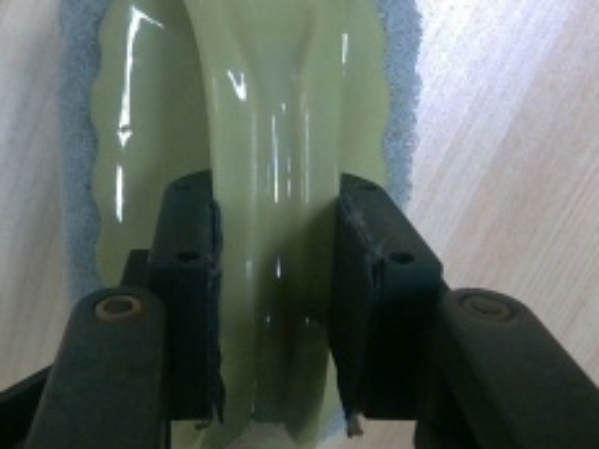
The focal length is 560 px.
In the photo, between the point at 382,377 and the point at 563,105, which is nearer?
the point at 382,377

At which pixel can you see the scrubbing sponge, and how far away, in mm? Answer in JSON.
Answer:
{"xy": [252, 86], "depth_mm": 92}

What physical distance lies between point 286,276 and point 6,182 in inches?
4.67

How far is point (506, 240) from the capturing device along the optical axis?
0.197m

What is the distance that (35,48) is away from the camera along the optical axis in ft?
0.526

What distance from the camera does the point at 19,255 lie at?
0.175m

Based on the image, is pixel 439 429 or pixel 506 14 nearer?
pixel 439 429

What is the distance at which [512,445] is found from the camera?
0.187 feet

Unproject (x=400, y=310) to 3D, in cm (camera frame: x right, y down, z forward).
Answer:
(1.3, 1.2, 8.1)

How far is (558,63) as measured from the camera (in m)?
0.184

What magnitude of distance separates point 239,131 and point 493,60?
0.118 meters

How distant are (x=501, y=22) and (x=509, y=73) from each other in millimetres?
16

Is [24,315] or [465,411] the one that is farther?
[24,315]

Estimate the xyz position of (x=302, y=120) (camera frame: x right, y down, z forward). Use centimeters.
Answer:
(0.0, -1.7, 9.4)

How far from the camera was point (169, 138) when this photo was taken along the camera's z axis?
4.48 inches

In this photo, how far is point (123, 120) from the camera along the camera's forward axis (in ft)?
0.375

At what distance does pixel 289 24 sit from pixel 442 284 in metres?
0.049

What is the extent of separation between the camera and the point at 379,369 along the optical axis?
0.083 meters
